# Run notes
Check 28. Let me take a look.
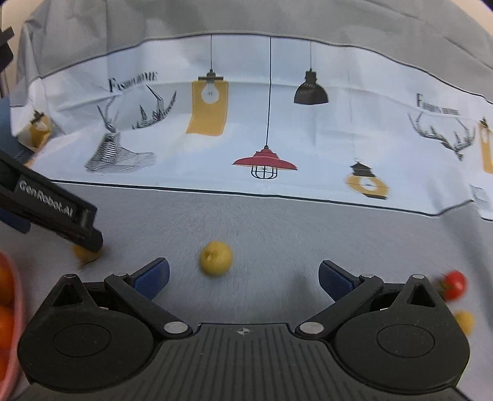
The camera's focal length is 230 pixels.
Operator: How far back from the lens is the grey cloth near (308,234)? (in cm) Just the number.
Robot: 21.0
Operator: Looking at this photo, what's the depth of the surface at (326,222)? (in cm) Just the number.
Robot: 22.1
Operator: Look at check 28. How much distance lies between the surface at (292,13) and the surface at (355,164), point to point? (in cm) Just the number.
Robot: 27.9
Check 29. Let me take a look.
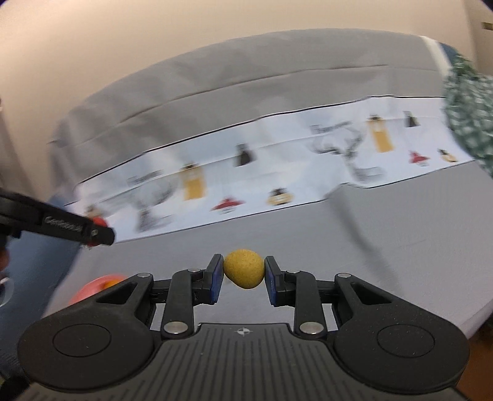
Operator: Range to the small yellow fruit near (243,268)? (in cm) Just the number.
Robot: 12.7
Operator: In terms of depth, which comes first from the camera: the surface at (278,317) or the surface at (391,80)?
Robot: surface at (278,317)
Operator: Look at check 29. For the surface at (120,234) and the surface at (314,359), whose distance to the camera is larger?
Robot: surface at (120,234)
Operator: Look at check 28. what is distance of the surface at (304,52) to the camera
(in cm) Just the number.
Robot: 31.6
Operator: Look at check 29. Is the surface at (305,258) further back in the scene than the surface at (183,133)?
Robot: no
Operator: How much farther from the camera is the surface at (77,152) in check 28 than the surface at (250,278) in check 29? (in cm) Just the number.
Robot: 19.6
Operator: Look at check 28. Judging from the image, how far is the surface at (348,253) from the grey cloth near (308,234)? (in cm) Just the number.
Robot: 4.3
